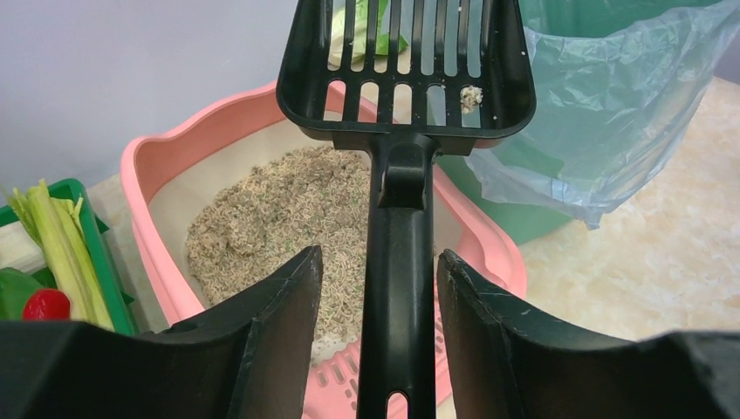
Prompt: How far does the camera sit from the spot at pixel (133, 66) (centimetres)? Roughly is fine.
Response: 51 centimetres

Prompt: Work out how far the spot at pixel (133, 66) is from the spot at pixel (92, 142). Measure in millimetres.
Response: 124 millimetres

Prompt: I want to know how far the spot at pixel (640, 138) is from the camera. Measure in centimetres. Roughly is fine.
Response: 25 centimetres

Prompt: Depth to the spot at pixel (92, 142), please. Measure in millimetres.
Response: 528 millimetres

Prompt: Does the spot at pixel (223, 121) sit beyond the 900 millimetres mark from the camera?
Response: no

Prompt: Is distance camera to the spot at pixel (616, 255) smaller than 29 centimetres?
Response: no

